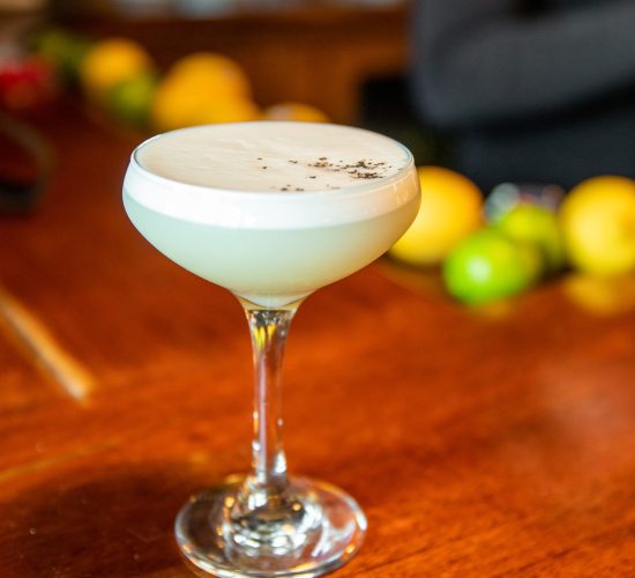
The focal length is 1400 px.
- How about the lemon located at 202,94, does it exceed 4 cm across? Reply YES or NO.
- YES
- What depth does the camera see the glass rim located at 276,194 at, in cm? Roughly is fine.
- About 45 cm
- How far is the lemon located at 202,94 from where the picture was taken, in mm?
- About 1040 mm
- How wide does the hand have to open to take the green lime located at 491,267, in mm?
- About 51 mm
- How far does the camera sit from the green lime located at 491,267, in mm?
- About 710 mm
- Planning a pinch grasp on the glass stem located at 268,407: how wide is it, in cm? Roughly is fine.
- About 1 cm
